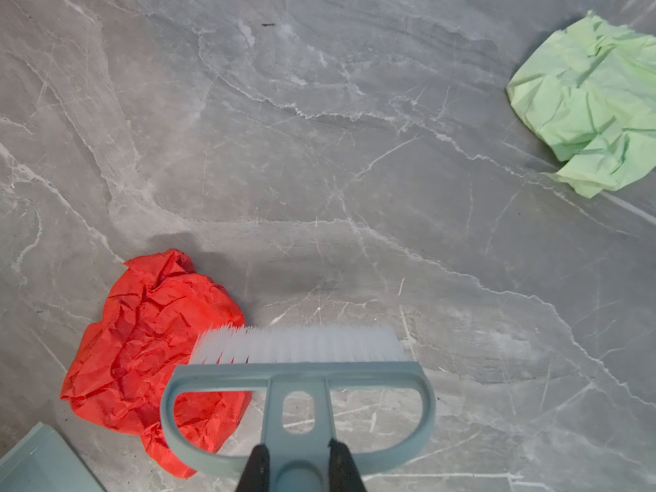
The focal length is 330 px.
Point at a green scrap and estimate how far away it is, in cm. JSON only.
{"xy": [602, 92], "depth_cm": 22.6}
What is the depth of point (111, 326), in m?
0.19
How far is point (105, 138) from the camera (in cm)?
24.3
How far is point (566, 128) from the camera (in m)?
0.23
